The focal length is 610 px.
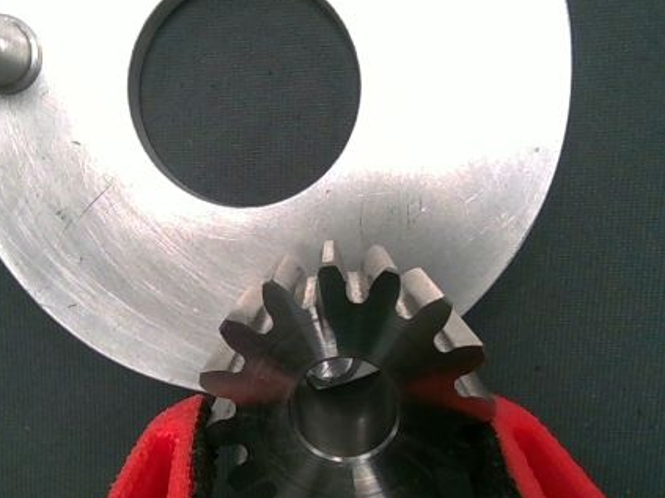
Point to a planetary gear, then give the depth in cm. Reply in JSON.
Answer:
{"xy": [343, 398], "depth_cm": 9.3}

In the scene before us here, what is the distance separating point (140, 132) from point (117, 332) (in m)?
0.05

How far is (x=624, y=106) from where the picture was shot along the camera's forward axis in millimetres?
137

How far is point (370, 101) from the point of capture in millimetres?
131

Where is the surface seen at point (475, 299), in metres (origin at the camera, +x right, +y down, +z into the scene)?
(0.031, 0.011, 0.134)

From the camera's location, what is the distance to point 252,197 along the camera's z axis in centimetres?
13.8

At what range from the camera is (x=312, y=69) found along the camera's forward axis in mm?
136

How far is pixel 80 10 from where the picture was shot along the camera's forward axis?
0.420 ft

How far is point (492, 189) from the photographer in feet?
0.43

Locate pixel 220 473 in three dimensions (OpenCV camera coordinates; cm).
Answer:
(-1.8, 3.6, 9.3)

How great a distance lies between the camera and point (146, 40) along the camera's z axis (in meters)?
0.13

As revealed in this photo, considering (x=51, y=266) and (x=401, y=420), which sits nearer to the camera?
(x=401, y=420)

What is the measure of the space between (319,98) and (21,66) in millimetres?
64

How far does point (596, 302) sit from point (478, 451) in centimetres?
7.2

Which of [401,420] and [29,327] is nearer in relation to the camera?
[401,420]

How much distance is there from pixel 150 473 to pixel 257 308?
26 millimetres

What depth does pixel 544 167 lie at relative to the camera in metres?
0.13
